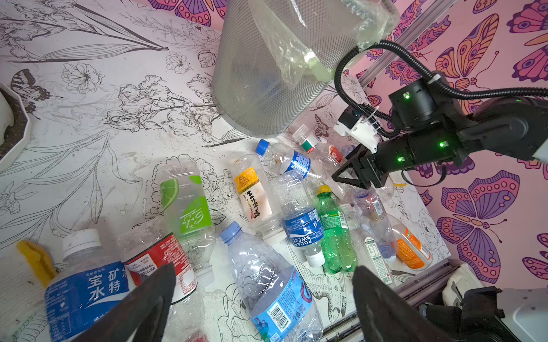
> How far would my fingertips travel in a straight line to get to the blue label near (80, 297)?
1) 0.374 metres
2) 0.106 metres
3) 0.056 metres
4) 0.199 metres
4)
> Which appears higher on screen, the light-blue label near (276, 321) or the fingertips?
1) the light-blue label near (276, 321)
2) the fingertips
2)
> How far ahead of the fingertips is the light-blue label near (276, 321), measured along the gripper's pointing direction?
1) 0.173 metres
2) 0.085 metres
2)
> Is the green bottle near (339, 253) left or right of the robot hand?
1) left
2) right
2)
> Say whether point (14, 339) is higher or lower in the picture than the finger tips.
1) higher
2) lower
2)
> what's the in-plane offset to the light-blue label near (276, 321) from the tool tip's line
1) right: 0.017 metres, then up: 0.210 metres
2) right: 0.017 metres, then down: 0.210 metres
2)
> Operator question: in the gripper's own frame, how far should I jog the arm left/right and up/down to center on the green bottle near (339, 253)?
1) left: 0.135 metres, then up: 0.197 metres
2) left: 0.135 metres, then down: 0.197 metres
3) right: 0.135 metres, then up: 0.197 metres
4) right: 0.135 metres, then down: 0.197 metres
4)
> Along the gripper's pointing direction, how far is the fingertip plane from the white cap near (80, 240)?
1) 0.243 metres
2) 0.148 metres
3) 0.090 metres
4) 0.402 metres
3)
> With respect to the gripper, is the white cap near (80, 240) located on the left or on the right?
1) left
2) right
1)
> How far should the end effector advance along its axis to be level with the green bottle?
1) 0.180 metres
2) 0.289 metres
1)
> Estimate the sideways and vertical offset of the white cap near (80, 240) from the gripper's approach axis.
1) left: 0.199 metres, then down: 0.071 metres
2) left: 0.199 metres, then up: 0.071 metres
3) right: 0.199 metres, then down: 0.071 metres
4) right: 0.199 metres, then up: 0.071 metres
1)
